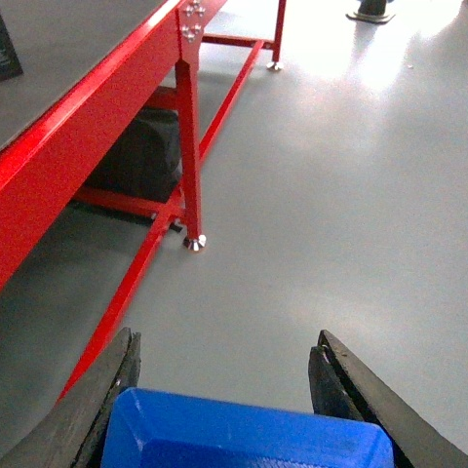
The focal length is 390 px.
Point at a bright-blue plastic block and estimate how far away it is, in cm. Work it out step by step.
Position in the image: (158, 429)
Edges: (108, 428), (379, 428)
Apparent span = 379 − 108 = 271 px
True span ≈ 4.5 cm
Depth = focal length × true span / apparent span = 390 × 4.5 / 271 = 6.5 cm
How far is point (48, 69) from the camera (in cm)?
55.0
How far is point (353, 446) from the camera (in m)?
0.061
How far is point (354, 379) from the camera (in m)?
0.080
